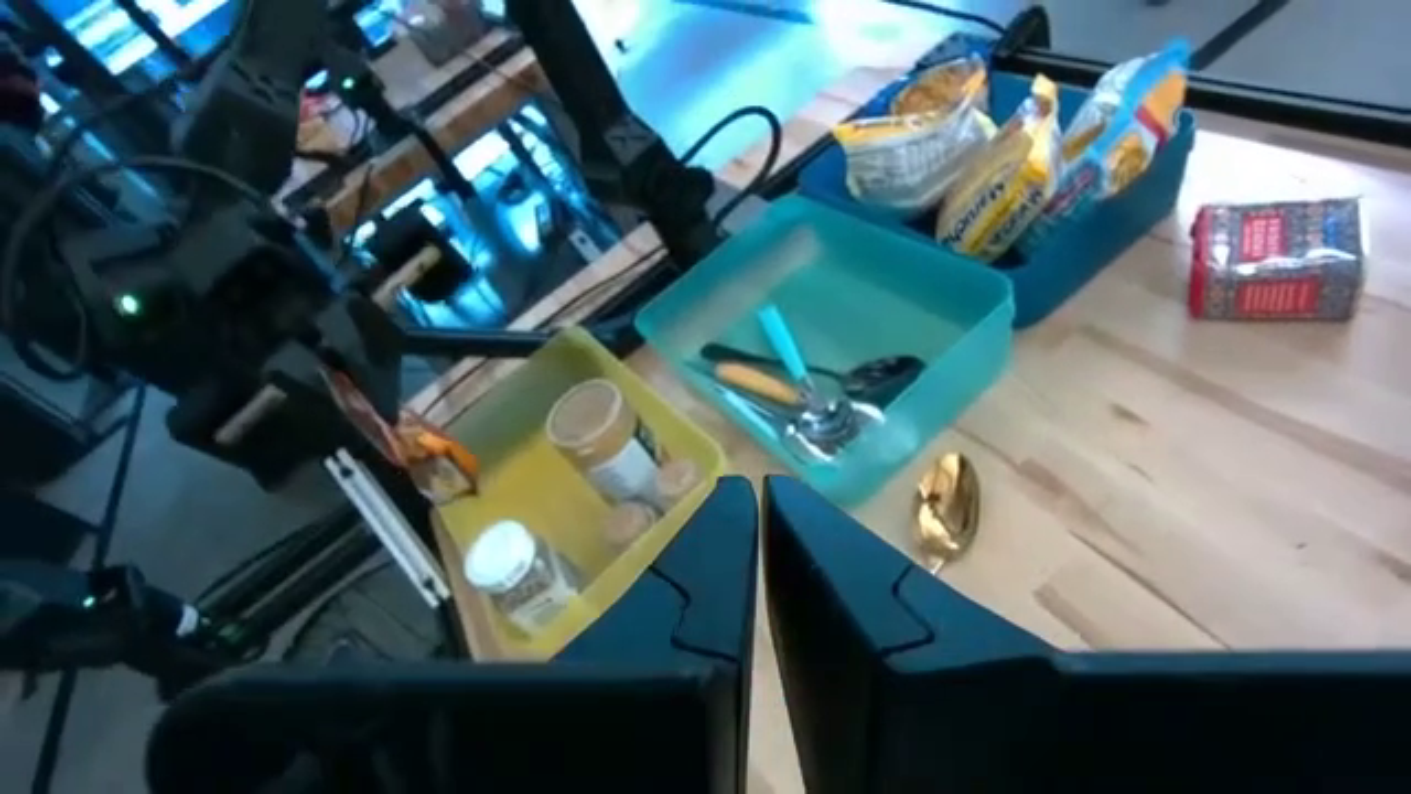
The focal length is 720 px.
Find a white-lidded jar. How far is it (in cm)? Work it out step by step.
Pixel: (521, 572)
Endpoints: (479, 534), (559, 610)
Apparent span = √((559 - 479)² + (610 - 534)²) = 110 px
Physical span ≈ 6.9 cm
Depth = focal length × physical span / apparent span = 720 × 6.9 / 110 = 45.2 cm
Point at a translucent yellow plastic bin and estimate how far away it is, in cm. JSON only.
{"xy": [536, 492], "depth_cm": 62.7}
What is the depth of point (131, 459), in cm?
307.4
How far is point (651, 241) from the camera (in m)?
0.805
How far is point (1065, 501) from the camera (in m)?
0.423
